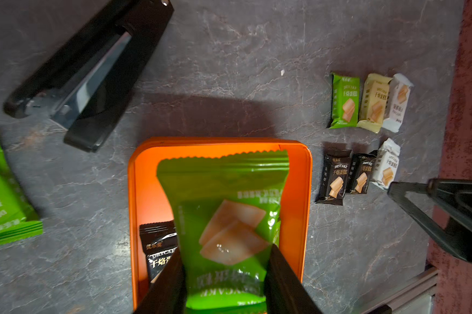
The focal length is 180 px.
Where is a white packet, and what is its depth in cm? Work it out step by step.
Position in the image: (386, 162)
Endpoints: (379, 187), (393, 140)
Apparent size = √((393 - 379)² + (187 - 140)²) = 49 px
Actual size ≈ 8.7 cm
Distance from the camera = focal length × actual size / apparent size = 180 × 8.7 / 49 = 32.0 cm
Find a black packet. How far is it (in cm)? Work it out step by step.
Position in the image: (338, 159)
Endpoints: (329, 203), (339, 150)
Apparent size = √((339 - 329)² + (203 - 150)²) = 54 px
Actual size ≈ 8.1 cm
Distance from the camera = focal length × actual size / apparent size = 180 × 8.1 / 54 = 27.0 cm
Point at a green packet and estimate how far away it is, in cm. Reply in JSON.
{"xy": [224, 193], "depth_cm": 7.0}
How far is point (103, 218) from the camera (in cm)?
18.9
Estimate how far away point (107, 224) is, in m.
0.19
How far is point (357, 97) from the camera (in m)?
0.28
